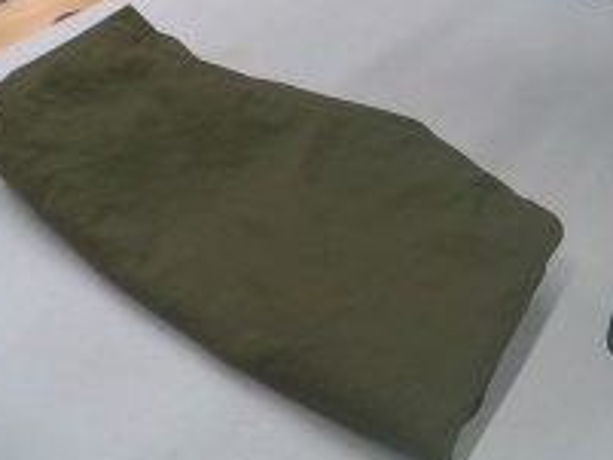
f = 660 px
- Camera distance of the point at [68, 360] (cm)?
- 26.9cm
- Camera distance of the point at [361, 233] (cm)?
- 30.0cm
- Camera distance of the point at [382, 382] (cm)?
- 24.9cm
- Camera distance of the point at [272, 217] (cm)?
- 30.6cm
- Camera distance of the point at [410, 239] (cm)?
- 29.8cm
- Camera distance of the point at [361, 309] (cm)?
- 27.1cm
